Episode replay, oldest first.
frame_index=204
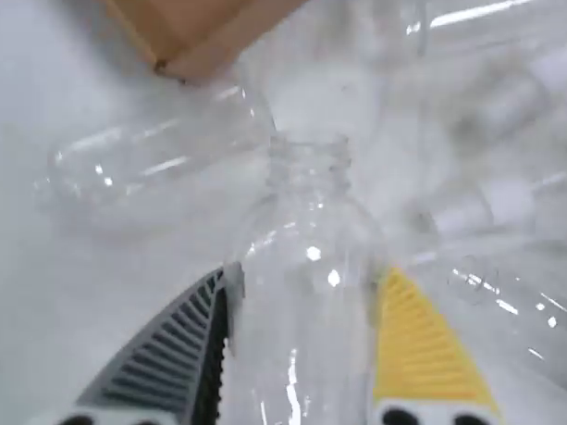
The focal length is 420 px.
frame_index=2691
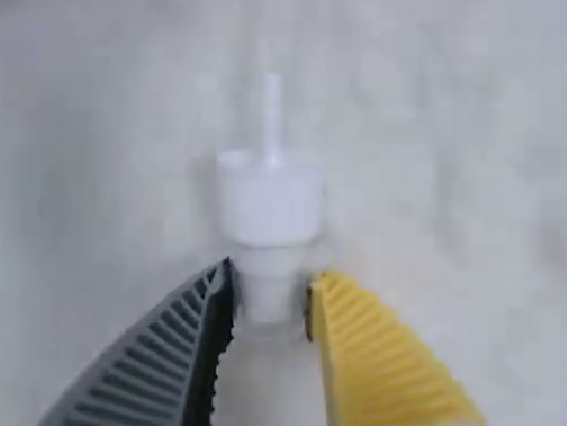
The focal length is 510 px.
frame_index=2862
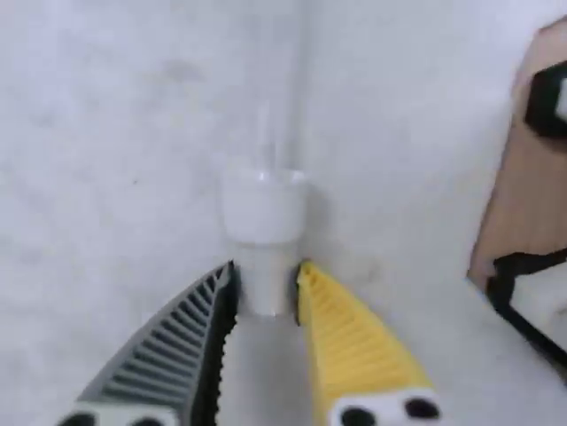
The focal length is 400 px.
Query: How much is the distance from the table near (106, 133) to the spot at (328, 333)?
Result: roughly 96 mm
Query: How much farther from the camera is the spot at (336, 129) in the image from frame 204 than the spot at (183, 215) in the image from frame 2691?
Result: 65 mm
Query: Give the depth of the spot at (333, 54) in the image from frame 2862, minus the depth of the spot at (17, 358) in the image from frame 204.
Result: -121 mm
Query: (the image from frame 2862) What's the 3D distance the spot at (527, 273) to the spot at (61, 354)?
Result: roughly 159 mm
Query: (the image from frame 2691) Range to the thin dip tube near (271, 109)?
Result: roughly 131 mm
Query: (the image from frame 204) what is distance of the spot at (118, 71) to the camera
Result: roughly 215 mm
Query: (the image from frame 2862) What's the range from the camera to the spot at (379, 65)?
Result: roughly 118 mm
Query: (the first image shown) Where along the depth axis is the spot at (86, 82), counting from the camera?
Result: roughly 217 mm
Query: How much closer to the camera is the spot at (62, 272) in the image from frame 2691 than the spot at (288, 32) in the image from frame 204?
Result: 50 mm
